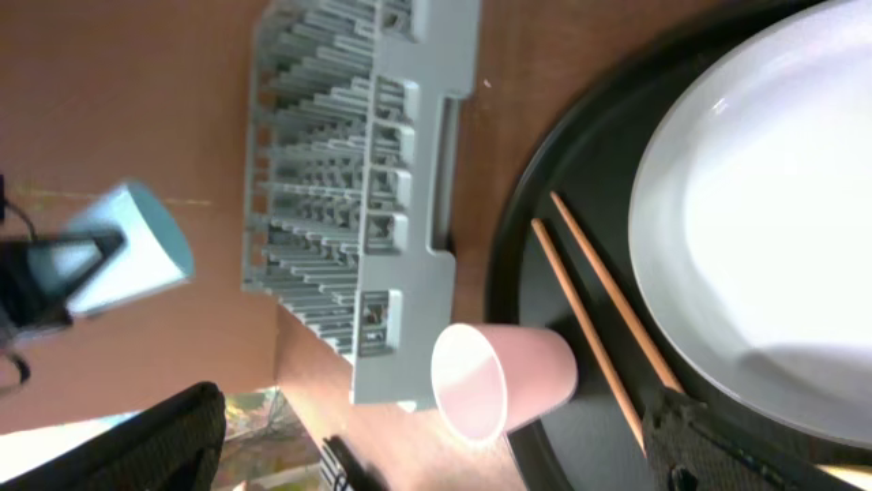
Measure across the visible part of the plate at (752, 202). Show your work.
Real span ≈ 18.0 cm
Edge pixels: (750, 40), (750, 407)
Span in the image = 407 - 40 = 367 px
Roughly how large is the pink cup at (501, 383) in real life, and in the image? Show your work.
Real span ≈ 10.2 cm
Edge pixels: (432, 383), (575, 383)
Span in the image = 575 - 432 = 143 px
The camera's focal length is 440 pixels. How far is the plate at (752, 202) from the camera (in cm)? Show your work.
Depth = focal length · real span / span in the image = 440 · 18.0 / 367 = 21.6 cm
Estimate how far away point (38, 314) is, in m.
0.283
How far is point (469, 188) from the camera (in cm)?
43.1
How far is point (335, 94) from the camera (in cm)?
49.9
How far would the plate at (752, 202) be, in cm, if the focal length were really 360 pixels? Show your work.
Depth = focal length · real span / span in the image = 360 · 18.0 / 367 = 17.7 cm
